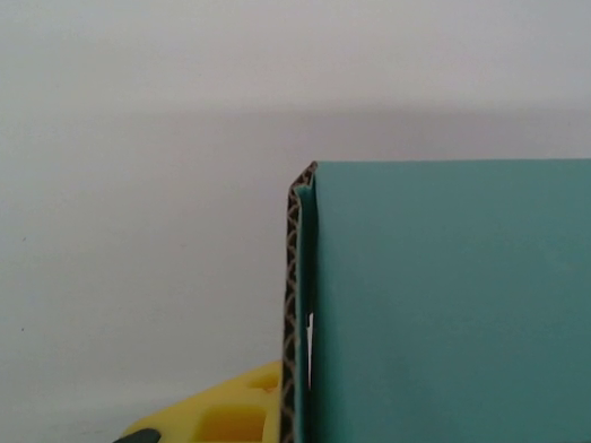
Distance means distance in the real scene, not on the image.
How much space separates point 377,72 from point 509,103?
9.9cm

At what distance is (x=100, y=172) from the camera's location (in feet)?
0.83

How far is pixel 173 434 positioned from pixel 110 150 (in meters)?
0.23

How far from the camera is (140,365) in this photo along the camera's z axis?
21.6cm

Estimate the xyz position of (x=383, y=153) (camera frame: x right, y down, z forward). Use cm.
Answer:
(5.7, -4.4, 28.4)

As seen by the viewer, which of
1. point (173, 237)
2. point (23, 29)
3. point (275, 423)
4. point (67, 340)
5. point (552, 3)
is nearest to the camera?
point (275, 423)

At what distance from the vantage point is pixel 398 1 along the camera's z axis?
1.127 ft

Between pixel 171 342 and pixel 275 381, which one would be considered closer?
pixel 275 381

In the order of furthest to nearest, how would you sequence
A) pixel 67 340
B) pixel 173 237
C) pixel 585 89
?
pixel 585 89 > pixel 173 237 > pixel 67 340

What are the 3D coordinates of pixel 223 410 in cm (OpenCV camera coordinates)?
(-1.2, 3.0, 7.2)

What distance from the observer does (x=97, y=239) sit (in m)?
0.24

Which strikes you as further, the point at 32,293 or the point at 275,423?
the point at 32,293

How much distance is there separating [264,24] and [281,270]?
18.2 cm

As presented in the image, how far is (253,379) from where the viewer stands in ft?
0.27

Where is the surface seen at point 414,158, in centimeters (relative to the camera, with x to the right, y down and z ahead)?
(7.7, -4.1, 28.5)

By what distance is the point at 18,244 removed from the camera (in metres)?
0.23

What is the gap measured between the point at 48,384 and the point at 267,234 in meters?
0.13

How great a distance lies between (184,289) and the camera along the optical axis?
0.23 metres

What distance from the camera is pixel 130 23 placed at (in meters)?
0.30

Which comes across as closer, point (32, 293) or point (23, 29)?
point (32, 293)

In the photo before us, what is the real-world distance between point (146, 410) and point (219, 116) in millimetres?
170

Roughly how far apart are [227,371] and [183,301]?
4.2 cm

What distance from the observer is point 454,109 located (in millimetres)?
307
